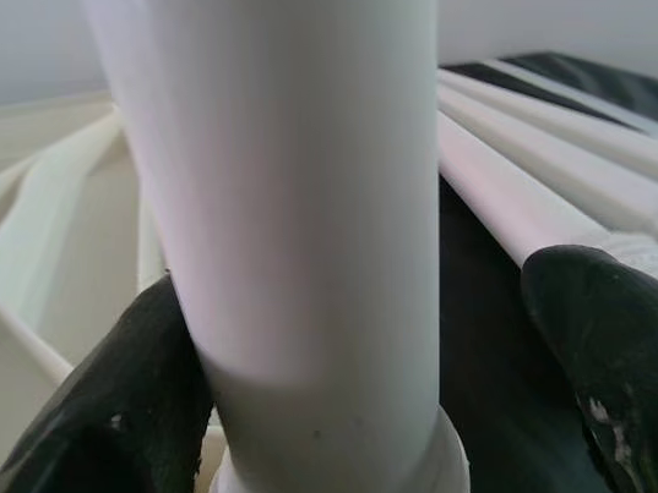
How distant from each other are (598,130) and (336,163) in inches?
10.81

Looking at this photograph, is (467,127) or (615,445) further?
(467,127)

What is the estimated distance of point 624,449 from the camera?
65 millimetres

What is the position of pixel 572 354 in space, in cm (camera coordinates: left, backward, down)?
(-3.8, -7.6, 1.7)

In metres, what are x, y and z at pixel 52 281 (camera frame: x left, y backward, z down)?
(0.121, -0.220, 0.015)

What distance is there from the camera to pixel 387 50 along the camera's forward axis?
0.051 metres

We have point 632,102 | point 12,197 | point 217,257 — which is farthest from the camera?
point 632,102

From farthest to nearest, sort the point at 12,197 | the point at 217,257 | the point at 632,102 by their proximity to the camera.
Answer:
the point at 632,102 > the point at 12,197 > the point at 217,257

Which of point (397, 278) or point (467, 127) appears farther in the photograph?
point (467, 127)

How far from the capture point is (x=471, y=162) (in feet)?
0.894

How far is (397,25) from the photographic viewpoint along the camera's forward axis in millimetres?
50

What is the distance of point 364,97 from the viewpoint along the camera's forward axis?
0.051 metres

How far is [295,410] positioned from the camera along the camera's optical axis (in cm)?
6.8

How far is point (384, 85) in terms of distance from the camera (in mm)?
52

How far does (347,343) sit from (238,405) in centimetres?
2.2

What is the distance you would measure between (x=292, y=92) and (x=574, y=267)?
0.060 m

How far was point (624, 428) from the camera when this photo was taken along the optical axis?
65 mm

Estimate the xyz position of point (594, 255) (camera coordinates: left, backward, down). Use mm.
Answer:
(-45, -82, 1)

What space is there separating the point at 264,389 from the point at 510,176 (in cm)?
20.6

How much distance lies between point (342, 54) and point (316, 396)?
4.3cm

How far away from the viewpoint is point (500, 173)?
24.8 centimetres

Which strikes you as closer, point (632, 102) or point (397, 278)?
point (397, 278)

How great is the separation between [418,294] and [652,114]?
43.3cm
